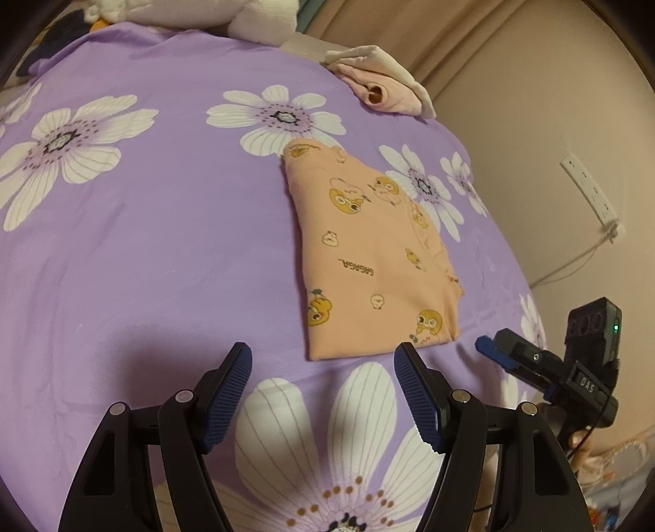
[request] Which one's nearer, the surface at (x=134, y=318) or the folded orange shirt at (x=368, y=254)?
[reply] The surface at (x=134, y=318)
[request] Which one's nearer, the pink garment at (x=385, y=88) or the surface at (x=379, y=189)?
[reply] The surface at (x=379, y=189)
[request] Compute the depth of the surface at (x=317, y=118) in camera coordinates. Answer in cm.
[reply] Around 37.8 cm
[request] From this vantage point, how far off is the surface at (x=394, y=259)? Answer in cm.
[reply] Around 21.5 cm
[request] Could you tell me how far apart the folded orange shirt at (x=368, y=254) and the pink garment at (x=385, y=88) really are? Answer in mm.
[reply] Around 465 mm
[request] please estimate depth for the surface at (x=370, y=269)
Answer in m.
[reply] Around 0.200 m
